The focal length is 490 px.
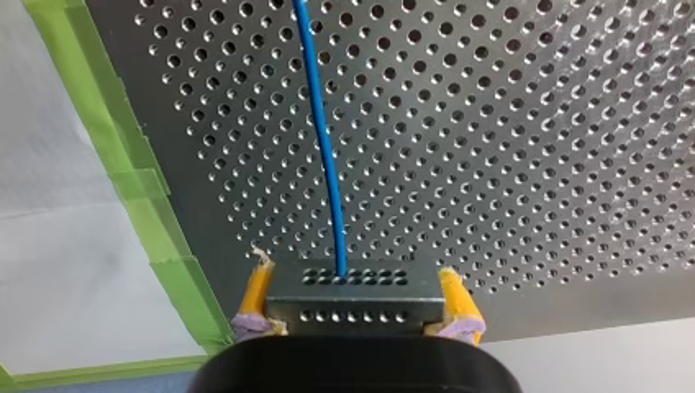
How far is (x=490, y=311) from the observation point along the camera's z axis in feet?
1.48

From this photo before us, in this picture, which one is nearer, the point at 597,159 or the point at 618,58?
the point at 618,58

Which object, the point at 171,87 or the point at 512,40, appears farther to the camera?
the point at 171,87

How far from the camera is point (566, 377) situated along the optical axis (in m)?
0.50

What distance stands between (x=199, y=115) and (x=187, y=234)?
0.366ft

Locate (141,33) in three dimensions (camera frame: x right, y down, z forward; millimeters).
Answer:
(-136, -116, 325)

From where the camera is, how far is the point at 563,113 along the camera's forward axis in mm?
341

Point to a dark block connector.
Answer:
[353,308]

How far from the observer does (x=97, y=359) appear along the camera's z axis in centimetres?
52.9

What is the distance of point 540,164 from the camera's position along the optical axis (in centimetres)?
36.5

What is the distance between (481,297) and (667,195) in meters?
0.17

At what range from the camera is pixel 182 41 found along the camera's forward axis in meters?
0.33

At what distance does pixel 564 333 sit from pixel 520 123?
226 mm

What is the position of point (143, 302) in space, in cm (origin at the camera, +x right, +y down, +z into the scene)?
(-19.6, 8.8, 47.1)

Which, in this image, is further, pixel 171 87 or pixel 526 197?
pixel 526 197

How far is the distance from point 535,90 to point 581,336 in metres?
0.26

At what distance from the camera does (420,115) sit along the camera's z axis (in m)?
0.35

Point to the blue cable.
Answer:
[323,140]

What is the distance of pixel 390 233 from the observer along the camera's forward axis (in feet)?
1.33

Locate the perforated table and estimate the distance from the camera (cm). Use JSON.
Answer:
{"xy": [531, 123], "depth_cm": 34.6}
